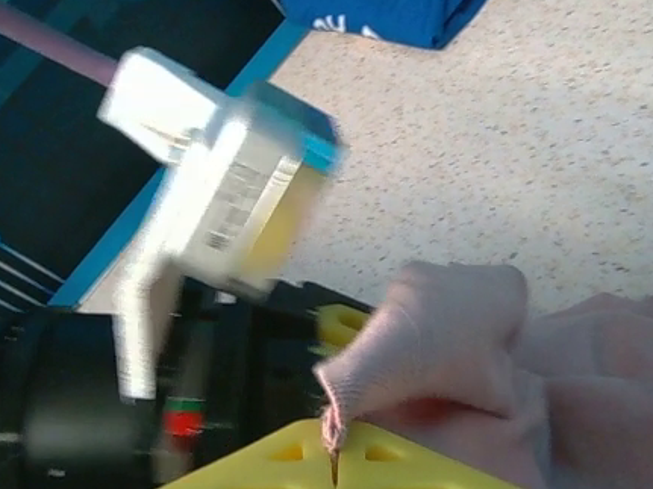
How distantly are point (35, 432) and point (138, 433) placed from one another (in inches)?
1.01

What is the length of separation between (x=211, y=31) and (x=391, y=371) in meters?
0.68

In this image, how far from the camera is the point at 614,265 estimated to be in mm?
320

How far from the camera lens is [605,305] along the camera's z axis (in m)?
0.29

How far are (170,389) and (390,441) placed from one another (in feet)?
0.25

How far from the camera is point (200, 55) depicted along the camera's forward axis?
27.66 inches

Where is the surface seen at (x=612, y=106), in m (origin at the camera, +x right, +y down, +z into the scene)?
(0.184, -0.089, 0.377)

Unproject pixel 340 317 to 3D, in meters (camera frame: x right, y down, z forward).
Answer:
(0.004, 0.022, 0.182)

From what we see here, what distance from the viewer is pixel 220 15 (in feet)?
2.29

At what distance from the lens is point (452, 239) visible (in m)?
0.39

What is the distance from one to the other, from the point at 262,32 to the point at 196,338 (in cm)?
65.3

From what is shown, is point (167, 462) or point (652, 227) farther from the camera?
point (652, 227)

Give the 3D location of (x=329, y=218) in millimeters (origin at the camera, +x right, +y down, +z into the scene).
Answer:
(2, -21, 475)

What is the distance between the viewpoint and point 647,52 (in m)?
0.38

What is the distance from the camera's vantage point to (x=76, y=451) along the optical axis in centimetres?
14.5

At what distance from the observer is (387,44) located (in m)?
0.56

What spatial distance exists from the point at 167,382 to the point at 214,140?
62 mm

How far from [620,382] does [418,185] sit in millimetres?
225

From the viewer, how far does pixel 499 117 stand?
429 mm

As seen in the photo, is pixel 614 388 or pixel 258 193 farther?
pixel 614 388

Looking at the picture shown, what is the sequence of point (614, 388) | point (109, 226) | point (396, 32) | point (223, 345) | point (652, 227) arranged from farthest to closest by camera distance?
point (109, 226) → point (396, 32) → point (652, 227) → point (614, 388) → point (223, 345)

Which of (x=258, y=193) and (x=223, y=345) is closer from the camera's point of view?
(x=258, y=193)

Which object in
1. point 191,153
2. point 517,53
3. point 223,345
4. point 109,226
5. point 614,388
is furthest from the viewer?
point 109,226
